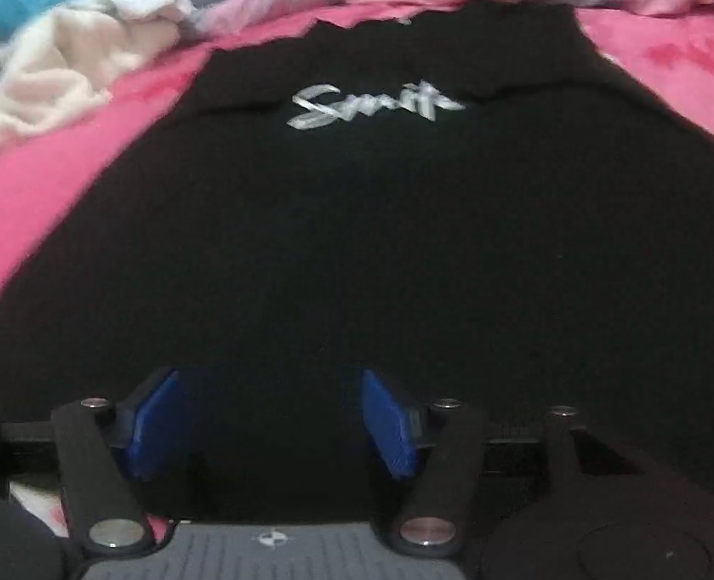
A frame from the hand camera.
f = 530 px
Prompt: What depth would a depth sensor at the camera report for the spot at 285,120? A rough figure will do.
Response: 40 centimetres

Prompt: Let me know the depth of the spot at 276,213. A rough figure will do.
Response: 30 centimetres

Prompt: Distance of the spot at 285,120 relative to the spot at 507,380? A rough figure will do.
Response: 29 centimetres

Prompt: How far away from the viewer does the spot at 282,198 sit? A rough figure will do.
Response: 31 centimetres

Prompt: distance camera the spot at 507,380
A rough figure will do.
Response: 19 centimetres

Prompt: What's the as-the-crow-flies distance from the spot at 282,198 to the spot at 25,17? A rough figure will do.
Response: 66 centimetres

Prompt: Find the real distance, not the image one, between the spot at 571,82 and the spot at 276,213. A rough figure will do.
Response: 24 centimetres

